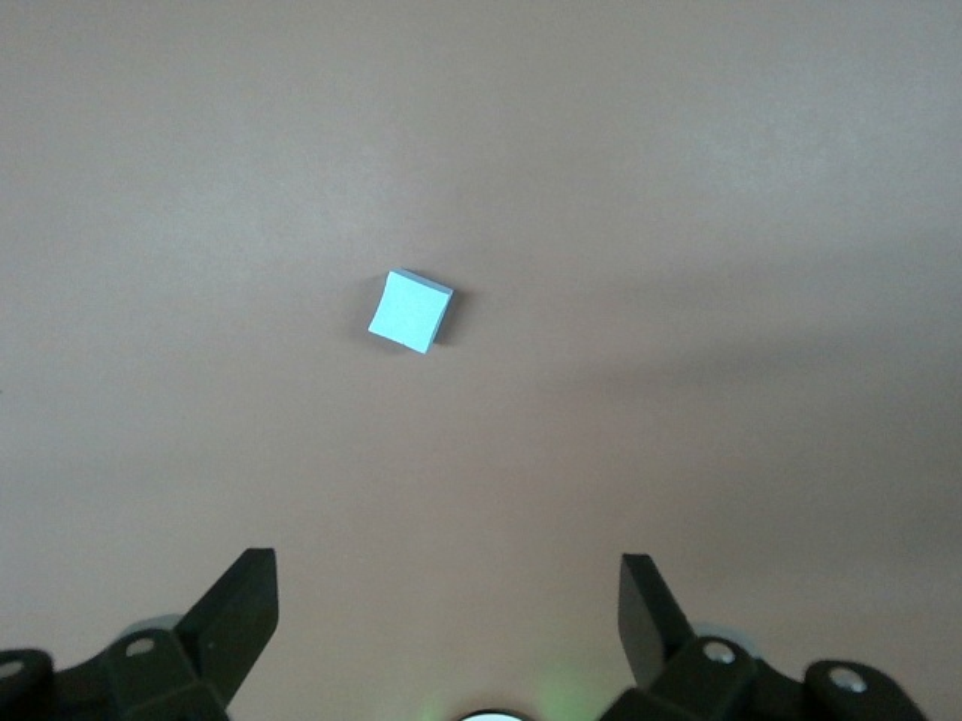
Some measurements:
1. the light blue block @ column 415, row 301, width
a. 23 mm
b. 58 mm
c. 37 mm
b
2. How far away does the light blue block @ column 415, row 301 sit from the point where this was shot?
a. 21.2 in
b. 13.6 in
a
